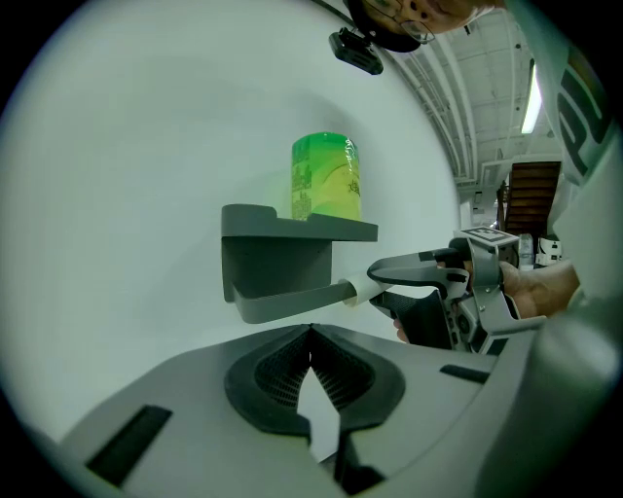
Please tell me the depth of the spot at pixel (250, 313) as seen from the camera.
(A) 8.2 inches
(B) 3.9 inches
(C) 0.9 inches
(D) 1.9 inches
(B)
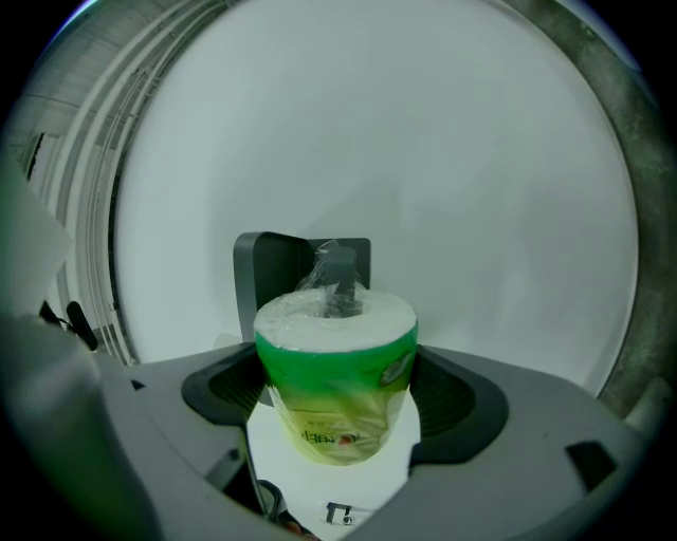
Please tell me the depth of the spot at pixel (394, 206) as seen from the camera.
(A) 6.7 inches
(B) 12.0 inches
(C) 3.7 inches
(A)
